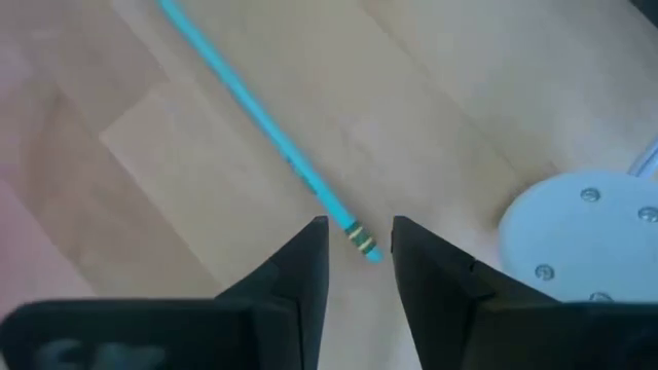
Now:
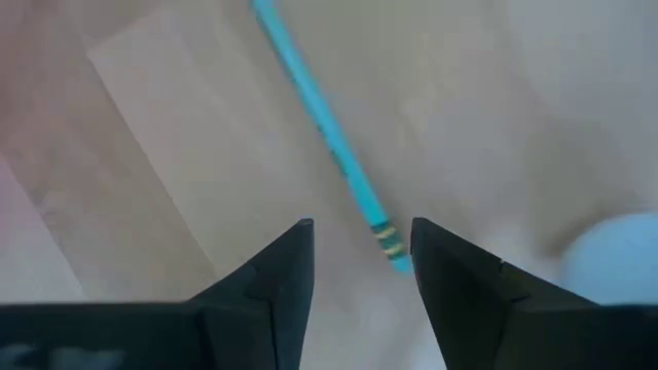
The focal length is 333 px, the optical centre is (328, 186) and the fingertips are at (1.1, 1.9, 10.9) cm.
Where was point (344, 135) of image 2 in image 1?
[308, 158]
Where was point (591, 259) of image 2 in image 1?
[524, 225]
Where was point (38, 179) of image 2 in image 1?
[73, 242]
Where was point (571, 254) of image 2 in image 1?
[506, 224]
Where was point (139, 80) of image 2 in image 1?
[143, 149]
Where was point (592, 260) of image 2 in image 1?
[525, 226]
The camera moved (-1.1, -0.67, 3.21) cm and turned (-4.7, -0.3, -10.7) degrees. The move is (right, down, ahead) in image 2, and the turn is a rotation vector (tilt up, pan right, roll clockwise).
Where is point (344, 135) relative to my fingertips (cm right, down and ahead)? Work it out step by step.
In image 1: (308, 158)
Lens distortion: small
Without the rotation = (308, 158) rotated by (4.7, 0.3, 10.7) degrees = (318, 127)
Disparity in x = 318 - 344 = -26 px
Pixels from centre = 318 - 328 = -10 px
Depth = (focal length × move right - pixels from centre × move ahead) / disparity = (333 × (-1.1) - (-10) × 3.21) / (-26) = (-366.3 - (-32.1)) / (-26) = -334.2 / (-26) = 12.9 cm
Right of the camera = (x - centre x) × depth / focal length = (344 - 328) × 12.9 / 333 = 0.6 cm
Down from the camera = (y - centre y) × depth / focal length = (135 - 186) × 12.9 / 333 = -2.0 cm
Offset = (right, down, depth) - fingertips = (0.6, -2.0, 12.9) - (1.1, 1.9, 10.9) = (-0.5, -3.9, 2.0) cm
Between the fingers? no
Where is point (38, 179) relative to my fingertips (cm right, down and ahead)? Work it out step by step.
In image 1: (73, 242)
Lens distortion: small
Without the rotation = (73, 242) rotated by (4.7, 0.3, 10.7) degrees = (74, 167)
Disparity in x = 74 - 38 = 36 px
Pixels from centre = 74 - 328 = -254 px
Depth = (focal length × move right - pixels from centre × move ahead) / disparity = (333 × (-1.1) - (-254) × 3.21) / 36 = (-366.3 - (-815.34)) / 36 = 449.04 / 36 = 12.5 cm
Right of the camera = (x - centre x) × depth / focal length = (38 - 328) × 12.5 / 333 = -10.9 cm
Down from the camera = (y - centre y) × depth / focal length = (179 - 186) × 12.5 / 333 = -0.3 cm
Offset = (right, down, depth) - fingertips = (-10.9, -0.3, 12.5) - (1.1, 1.9, 10.9) = (-12.0, -2.2, 1.6) cm
Between the fingers? no
